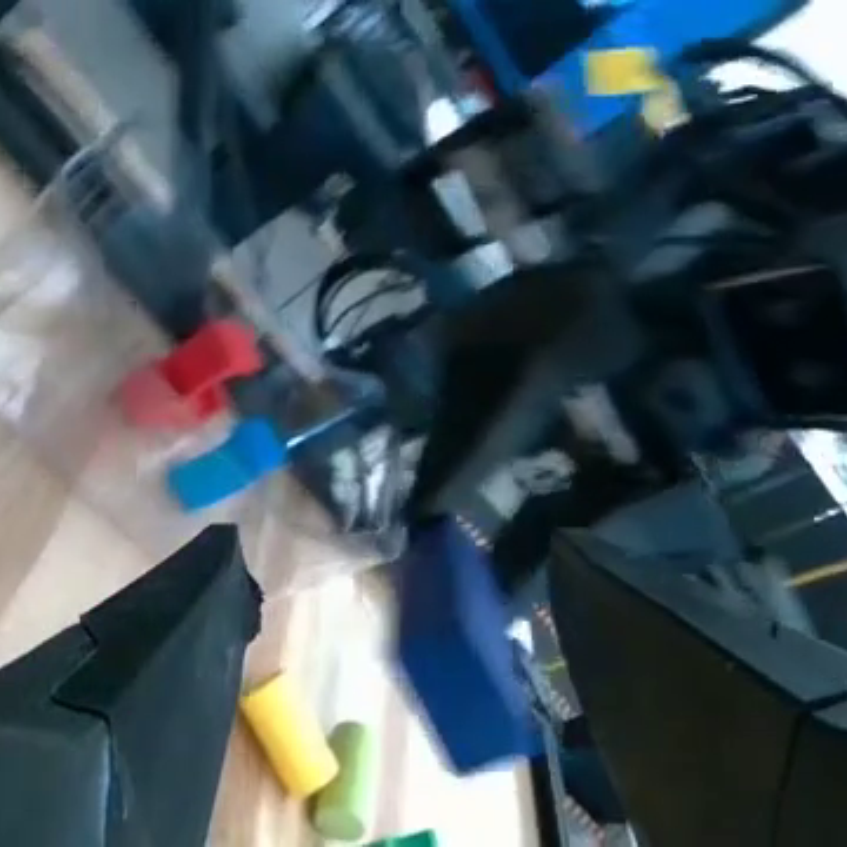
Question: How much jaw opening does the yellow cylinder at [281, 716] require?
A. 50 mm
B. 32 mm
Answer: B

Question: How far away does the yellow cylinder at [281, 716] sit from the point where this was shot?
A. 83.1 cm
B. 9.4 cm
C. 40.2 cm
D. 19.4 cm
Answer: C

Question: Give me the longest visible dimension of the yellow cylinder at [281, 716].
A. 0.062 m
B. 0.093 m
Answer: A

